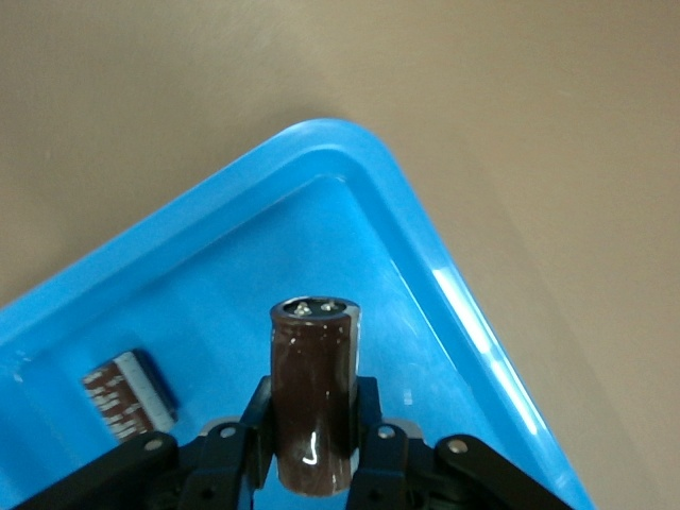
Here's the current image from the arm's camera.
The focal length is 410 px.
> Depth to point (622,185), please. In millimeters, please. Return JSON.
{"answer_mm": 220}
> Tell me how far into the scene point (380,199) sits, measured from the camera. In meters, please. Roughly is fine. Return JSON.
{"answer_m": 0.19}
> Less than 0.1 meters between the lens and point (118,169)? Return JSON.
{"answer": false}
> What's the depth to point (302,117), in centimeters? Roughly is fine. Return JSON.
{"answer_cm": 21}
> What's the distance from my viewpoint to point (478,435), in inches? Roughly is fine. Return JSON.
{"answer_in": 9}
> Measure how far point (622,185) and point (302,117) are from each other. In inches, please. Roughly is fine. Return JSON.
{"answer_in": 7}
